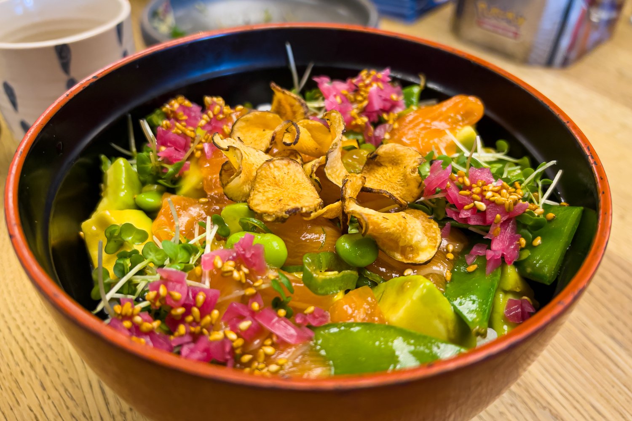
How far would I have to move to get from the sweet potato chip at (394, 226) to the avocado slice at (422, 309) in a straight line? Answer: Roughly 2.6 centimetres
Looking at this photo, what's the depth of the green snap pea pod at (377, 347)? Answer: Roughly 18.9 centimetres
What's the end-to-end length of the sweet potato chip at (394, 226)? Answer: Roughly 3.5 centimetres
